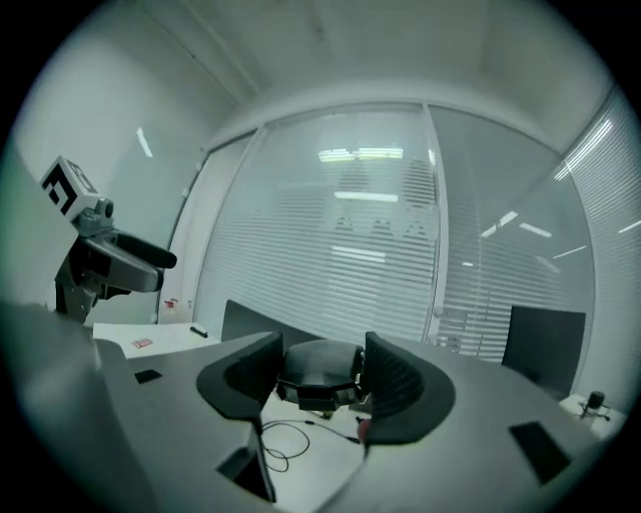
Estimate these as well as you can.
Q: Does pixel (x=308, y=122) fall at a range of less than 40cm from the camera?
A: no
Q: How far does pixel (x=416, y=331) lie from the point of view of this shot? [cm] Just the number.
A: 47.1
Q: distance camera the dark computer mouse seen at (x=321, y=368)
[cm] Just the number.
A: 8.1
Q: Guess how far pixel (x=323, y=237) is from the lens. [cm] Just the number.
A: 68.2
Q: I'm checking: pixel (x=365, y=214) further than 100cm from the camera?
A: no
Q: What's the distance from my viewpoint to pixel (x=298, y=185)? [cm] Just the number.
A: 80.4
